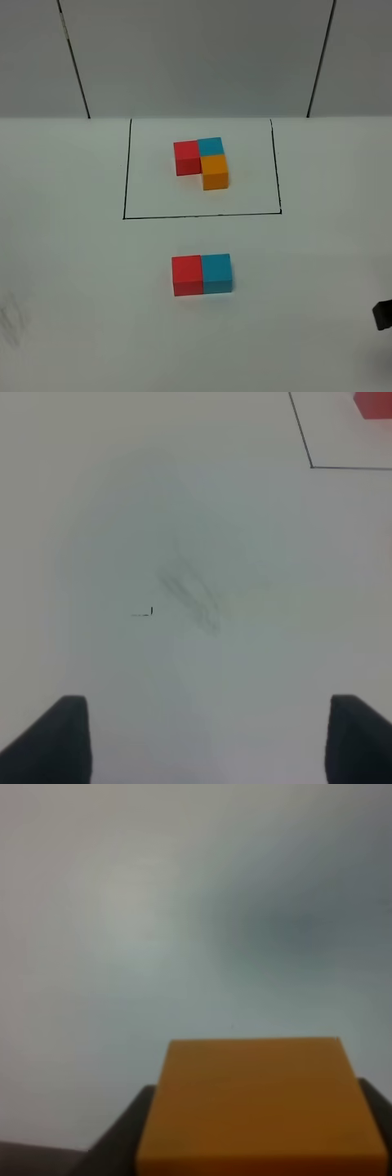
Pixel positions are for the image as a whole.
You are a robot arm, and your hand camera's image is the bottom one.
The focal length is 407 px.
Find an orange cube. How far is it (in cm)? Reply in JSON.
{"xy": [262, 1103], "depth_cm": 8.1}
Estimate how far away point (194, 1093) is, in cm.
8.4
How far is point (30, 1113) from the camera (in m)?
0.27
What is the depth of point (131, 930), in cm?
23.8
